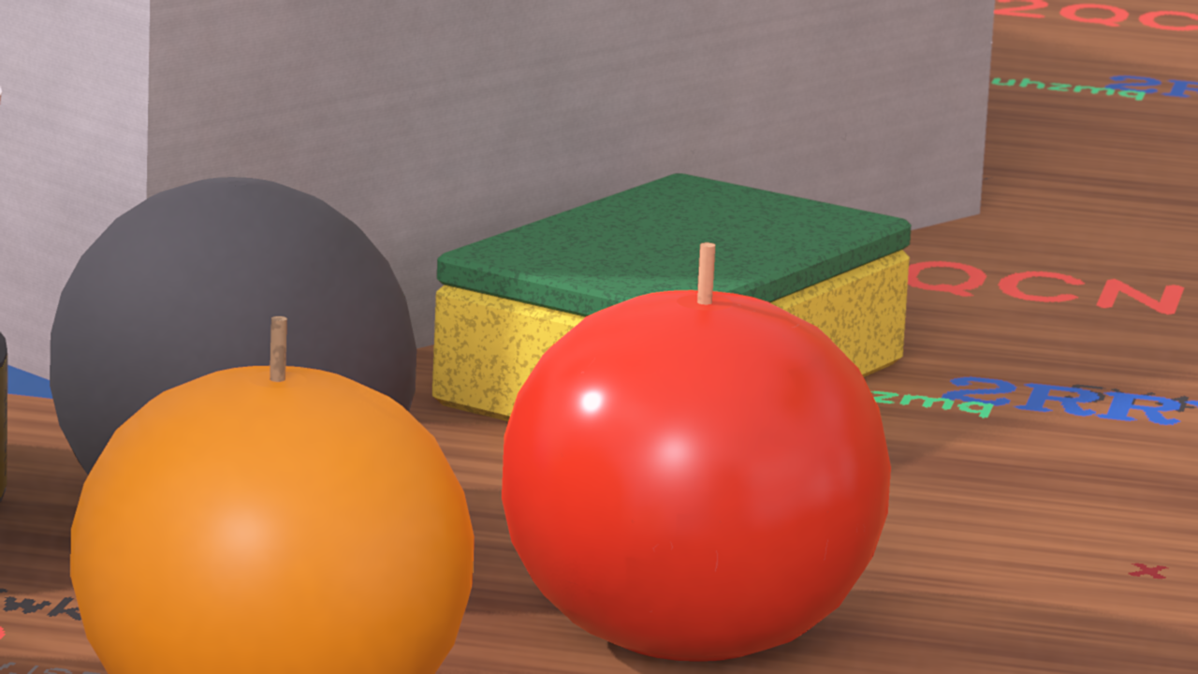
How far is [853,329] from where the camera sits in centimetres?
94.2

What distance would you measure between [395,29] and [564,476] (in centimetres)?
19.5

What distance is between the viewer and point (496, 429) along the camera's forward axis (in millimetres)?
909

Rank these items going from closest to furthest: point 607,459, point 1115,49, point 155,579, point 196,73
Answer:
point 155,579, point 607,459, point 196,73, point 1115,49

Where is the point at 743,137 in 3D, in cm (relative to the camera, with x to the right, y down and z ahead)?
(3.2, -4.5, 102.0)

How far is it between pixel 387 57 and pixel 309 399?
220 millimetres

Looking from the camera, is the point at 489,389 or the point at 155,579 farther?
the point at 489,389

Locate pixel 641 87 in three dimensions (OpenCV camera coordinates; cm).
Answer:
(0.9, -5.4, 99.2)

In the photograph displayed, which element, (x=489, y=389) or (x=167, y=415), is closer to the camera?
(x=167, y=415)

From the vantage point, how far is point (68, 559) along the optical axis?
82.3cm

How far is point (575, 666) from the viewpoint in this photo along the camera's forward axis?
0.782 metres

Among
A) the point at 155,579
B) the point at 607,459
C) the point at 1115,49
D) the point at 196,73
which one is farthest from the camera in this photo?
the point at 1115,49

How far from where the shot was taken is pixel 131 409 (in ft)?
2.632

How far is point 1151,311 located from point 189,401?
13.54 inches

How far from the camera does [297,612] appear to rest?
709 millimetres

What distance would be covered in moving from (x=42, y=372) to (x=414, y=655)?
0.741 feet

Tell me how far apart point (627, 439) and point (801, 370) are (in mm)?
33

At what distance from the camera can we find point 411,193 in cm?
94.8

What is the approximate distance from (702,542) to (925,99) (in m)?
0.326

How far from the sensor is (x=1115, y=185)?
1120 millimetres

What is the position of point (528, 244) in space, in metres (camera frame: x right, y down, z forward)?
(-0.014, -0.019, 0.924)

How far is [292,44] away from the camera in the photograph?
35.98 inches
